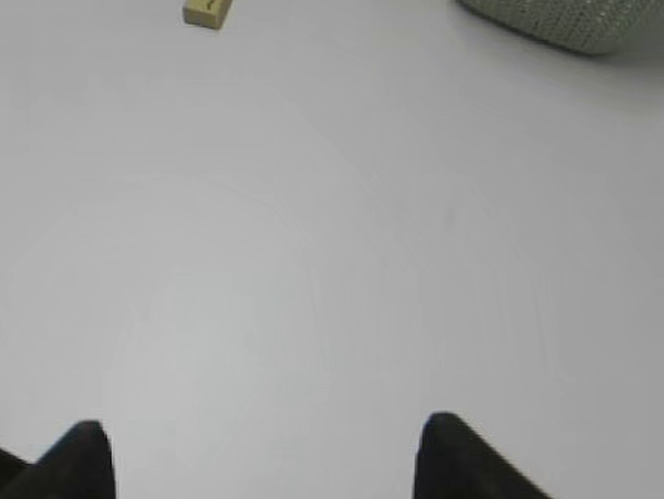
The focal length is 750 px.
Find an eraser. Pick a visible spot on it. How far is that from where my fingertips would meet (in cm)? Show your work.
Where the fingertips would meet: pixel (269, 475), depth ≈ 12.1 cm
Eraser: pixel (207, 9), depth ≈ 43.6 cm
Ahead = object depth - fingertip depth = 43.6 - 12.1 = 31.5 cm
Right of the fingertips ≈ -3.9 cm
Down from the fingertips ≈ -20.4 cm
Distance = √(ahead² + right² + down²) = √(31.5² + (-3.9)² + (-20.4)²) = 37.7 cm
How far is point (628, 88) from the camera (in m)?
0.434
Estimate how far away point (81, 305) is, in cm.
36.3
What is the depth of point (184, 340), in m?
0.356
